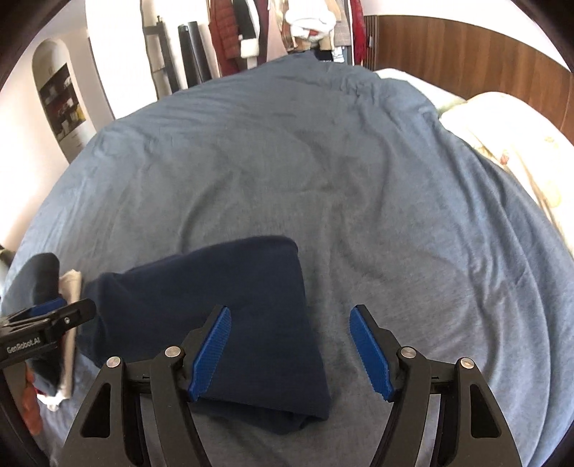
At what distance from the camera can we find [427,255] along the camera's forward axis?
0.712 feet

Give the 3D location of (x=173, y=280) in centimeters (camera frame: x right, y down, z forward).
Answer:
(-11.3, 3.2, 19.4)

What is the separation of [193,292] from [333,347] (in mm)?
134

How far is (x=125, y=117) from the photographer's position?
89.7 centimetres

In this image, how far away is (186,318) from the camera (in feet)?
0.57

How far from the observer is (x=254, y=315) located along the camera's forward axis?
0.17 meters

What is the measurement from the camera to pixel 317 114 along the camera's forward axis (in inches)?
18.10

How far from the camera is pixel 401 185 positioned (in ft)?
0.91

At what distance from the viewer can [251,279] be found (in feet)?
0.63

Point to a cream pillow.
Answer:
(502, 125)

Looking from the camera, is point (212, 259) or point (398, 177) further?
point (398, 177)

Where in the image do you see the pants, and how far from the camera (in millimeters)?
[215, 287], 190 millimeters

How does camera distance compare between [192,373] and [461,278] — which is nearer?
[192,373]

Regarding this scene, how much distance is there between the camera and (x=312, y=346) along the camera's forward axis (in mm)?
158

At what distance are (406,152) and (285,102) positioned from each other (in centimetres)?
38.9

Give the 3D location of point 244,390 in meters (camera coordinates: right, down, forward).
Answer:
(-0.034, 0.104, 0.136)

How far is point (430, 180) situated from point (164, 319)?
1.269 ft

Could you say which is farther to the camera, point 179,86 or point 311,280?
point 179,86

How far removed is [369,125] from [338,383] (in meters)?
0.46
